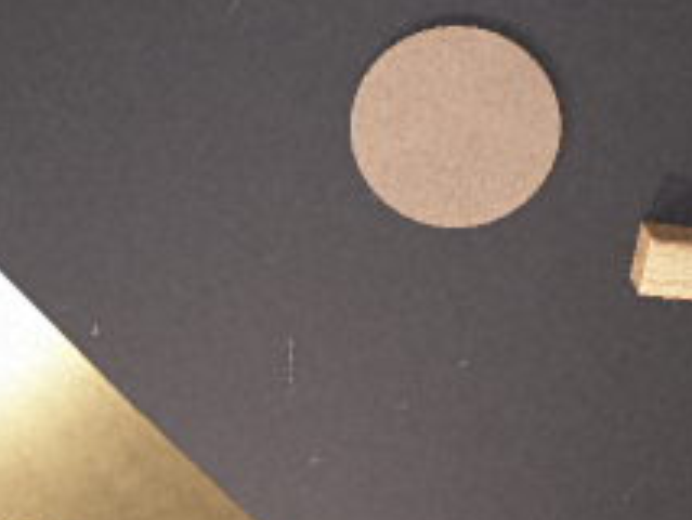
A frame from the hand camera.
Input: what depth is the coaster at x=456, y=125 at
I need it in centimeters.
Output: 40.1 centimetres
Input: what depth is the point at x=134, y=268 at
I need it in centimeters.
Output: 44.1 centimetres
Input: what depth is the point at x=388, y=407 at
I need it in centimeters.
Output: 46.5 centimetres
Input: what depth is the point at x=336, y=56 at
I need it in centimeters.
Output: 39.6 centimetres
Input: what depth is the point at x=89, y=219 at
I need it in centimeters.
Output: 43.2 centimetres
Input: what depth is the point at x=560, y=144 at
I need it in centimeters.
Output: 40.6 centimetres
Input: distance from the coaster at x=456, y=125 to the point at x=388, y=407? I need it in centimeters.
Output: 14.9 centimetres
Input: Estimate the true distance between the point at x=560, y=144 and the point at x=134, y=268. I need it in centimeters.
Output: 20.5 centimetres
